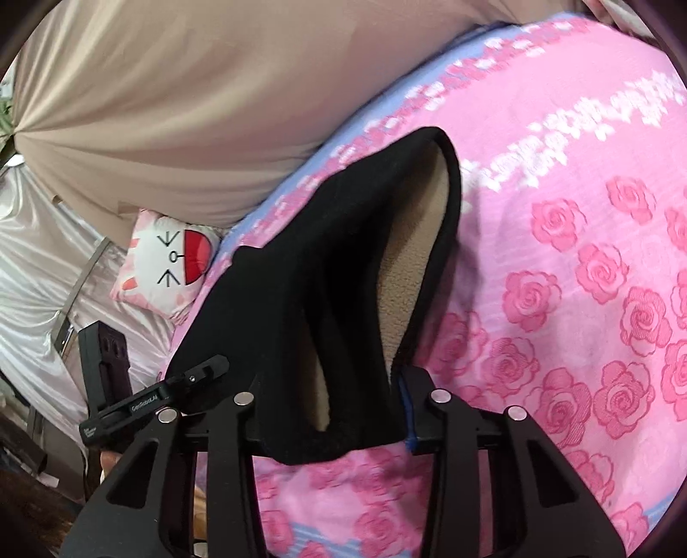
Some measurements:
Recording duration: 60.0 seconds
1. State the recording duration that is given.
The recording duration is 60.0 seconds.
2. Relative to the camera, is the point at (299, 68) farther off than the cat-face pillow at (172, 266)? (yes/no)
no
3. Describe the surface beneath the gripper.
It is a bed covered with a pink sheet patterned with roses and smaller white flowers.
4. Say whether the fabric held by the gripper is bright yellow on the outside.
No, it's black.
5. The cat-face pillow at (172, 266) and the point at (329, 79): distance? A rough figure will do.
71 centimeters
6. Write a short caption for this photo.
A gripper holds up a piece of black cloth with a tan inner side over a pink floral sheet.
